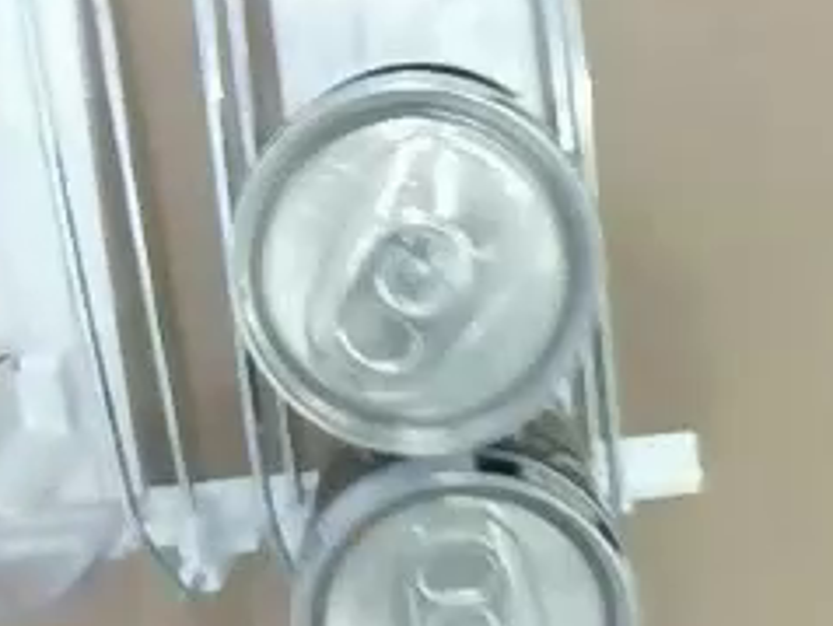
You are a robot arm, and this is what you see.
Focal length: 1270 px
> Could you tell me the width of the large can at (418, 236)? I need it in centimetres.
approximately 5.5 centimetres
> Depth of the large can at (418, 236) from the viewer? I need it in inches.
approximately 7.2 inches
